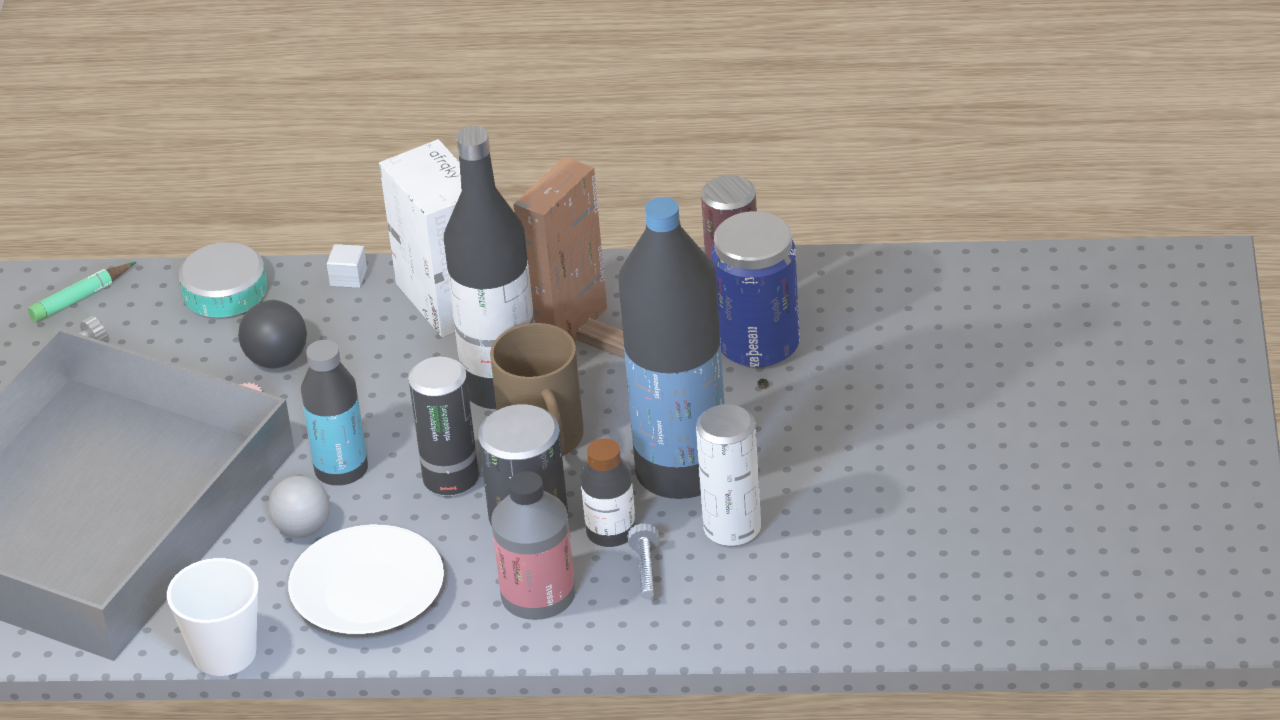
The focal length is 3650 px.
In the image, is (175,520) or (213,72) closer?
(175,520)

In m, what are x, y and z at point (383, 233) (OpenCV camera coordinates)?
(-0.339, -0.167, 4.826)

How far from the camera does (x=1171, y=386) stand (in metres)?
3.47

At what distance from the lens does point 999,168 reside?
4846 millimetres

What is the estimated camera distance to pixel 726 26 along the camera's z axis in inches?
201.91

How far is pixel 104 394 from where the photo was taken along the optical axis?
3558 mm

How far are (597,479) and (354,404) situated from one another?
252 millimetres

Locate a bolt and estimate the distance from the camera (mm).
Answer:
[644, 546], 3323 mm

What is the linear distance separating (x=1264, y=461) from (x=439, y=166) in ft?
2.75

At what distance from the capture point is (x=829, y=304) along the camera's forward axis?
359.5 centimetres

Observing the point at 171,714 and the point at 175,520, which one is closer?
the point at 175,520

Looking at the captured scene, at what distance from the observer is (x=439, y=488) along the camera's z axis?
3.41 meters

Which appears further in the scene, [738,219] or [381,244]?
[381,244]

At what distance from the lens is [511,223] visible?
3394 millimetres

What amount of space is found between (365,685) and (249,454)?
0.912ft

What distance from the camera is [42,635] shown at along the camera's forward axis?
3.31m

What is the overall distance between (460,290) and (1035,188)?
1.55m

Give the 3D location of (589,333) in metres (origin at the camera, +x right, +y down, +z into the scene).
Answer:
(-0.049, -0.026, 3.563)
